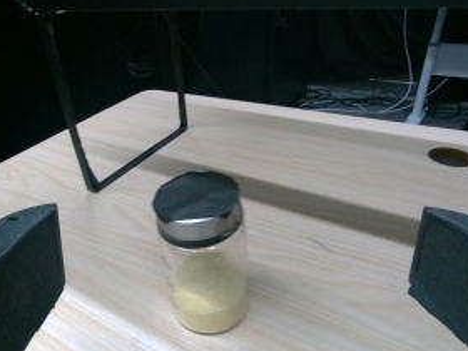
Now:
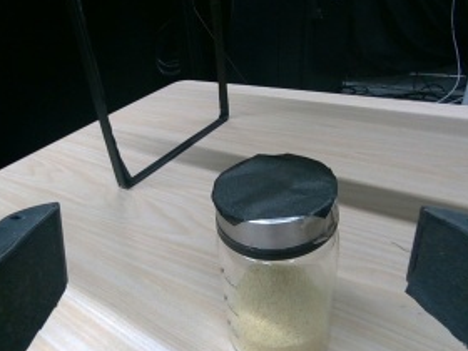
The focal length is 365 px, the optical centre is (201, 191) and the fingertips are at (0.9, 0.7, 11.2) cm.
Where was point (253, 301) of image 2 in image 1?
[189, 281]
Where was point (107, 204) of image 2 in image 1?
[77, 206]
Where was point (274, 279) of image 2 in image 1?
[205, 264]
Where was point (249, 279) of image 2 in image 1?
[188, 265]
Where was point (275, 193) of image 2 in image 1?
[195, 201]
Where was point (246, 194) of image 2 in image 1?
[176, 202]
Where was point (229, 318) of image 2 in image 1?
[171, 294]
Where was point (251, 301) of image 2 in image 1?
[188, 281]
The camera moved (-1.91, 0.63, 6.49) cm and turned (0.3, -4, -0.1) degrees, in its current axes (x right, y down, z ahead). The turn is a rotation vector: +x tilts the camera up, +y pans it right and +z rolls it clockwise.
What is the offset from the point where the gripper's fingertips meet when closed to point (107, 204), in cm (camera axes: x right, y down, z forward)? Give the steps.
In image 1: (77, 206)
Lens distortion: small
Without the rotation = (77, 206) rotated by (-0.3, 4, 0.1) degrees = (105, 207)
Disparity in y = 207 - 204 = 3 px, too small to triangulate
Estimated depth ~ 36.2 cm
Right of the camera = (x - centre x) * depth / focal length = (107 - 201) * 36.2 / 365 = -9.3 cm
Down from the camera = (y - centre y) * depth / focal length = (204 - 191) * 36.2 / 365 = 1.3 cm
Offset = (right, down, depth) - fingertips = (-9.3, 1.3, 36.2) - (0.9, 0.7, 11.2) = (-10.2, 0.6, 25.0) cm
If I closed now, would that point be between the fingertips? no
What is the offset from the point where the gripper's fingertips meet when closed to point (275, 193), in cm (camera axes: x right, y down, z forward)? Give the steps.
In image 1: (195, 201)
Lens distortion: small
Without the rotation = (195, 201) rotated by (-0.3, 4, 0.1) degrees = (220, 203)
Disparity in x = 220 - 275 = -55 px
Pixels from centre = 220 - 201 = 19 px
Depth = (focal length * move right - pixels from centre * move ahead) / disparity = (365 * (-1.91) - 19 * 6.49) / (-55) = (-697.15 - 123.31) / (-55) = -820.46 / (-55) = 14.9 cm
Right of the camera = (x - centre x) * depth / focal length = (275 - 201) * 14.9 / 365 = 3.0 cm
Down from the camera = (y - centre y) * depth / focal length = (193 - 191) * 14.9 / 365 = 0.1 cm
Offset = (right, down, depth) - fingertips = (3.0, 0.1, 14.9) - (0.9, 0.7, 11.2) = (2.1, -0.6, 3.7) cm
If I closed now, would that point be between the fingertips? no
